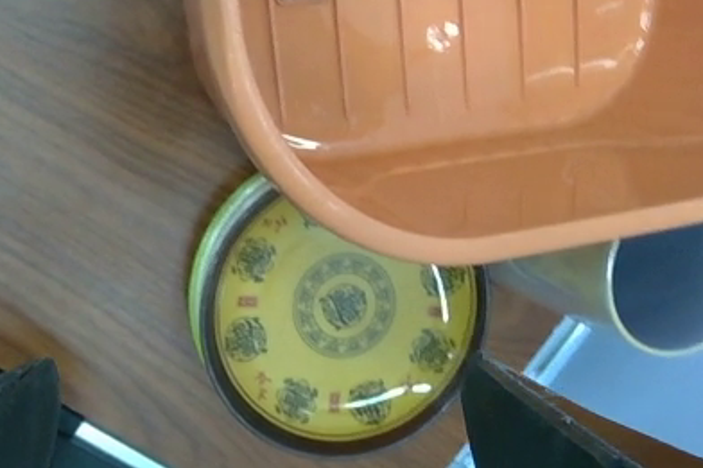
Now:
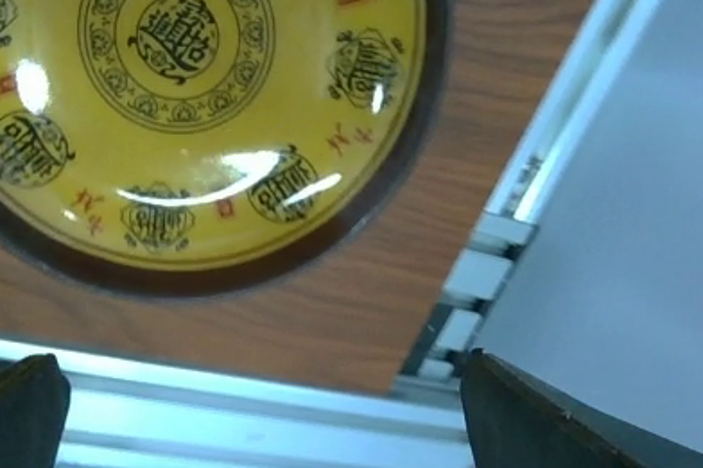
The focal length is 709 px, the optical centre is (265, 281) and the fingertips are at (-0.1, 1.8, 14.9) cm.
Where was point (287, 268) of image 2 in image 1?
[358, 451]
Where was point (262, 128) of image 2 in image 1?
[370, 366]
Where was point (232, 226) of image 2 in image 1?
[335, 418]
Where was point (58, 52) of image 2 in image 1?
[282, 294]
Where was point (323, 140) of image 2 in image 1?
[398, 383]
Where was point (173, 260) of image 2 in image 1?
[298, 428]
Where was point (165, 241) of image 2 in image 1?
[296, 415]
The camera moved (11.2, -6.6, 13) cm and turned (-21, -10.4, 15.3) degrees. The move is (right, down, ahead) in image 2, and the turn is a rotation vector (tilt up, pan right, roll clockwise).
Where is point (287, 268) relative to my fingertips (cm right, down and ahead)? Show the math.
Same point in image 1: (358, 451)
Lens distortion: small
With the camera's turn undone = (358, 451) rotated by (21, 10.4, -15.3) degrees = (500, 142)
Parallax in x = 500 - 287 = 213 px
Pixels from centre = 500 - 265 = 235 px
Depth = (focal length * move right - pixels from centre * move ahead) / parallax = (709 * 11.2 - 235 * 13) / 213 = (7940.8 - 3055) / 213 = 4885.8 / 213 = 22.9 cm
Right of the camera = (x - centre x) * depth / focal length = (287 - 265) * 22.9 / 709 = 0.7 cm
Down from the camera = (y - centre y) * depth / focal length = (268 - 281) * 22.9 / 709 = -0.4 cm
From the fingertips = (right, down, depth) - fingertips = (0.7, -0.4, 22.9) - (-0.1, 1.8, 14.9) = (0.8, -2.2, 8.0) cm
Would the fingertips close on that exact spot? no
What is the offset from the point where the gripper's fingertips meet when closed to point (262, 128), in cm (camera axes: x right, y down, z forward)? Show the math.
Same point in image 1: (370, 366)
Lens distortion: small
With the camera's turn undone = (370, 366) rotated by (21, 10.4, -15.3) degrees = (496, 50)
Parallax in x = 496 - 262 = 234 px
Pixels from centre = 496 - 265 = 231 px
Depth = (focal length * move right - pixels from centre * move ahead) / parallax = (709 * 11.2 - 231 * 13) / 234 = (7940.8 - 3003) / 234 = 4937.8 / 234 = 21.1 cm
Right of the camera = (x - centre x) * depth / focal length = (262 - 265) * 21.1 / 709 = -0.1 cm
Down from the camera = (y - centre y) * depth / focal length = (128 - 281) * 21.1 / 709 = -4.6 cm
From the fingertips = (right, down, depth) - fingertips = (-0.1, -4.6, 21.1) - (-0.1, 1.8, 14.9) = (0.0, -6.4, 6.2) cm
Would the fingertips close on that exact spot? no
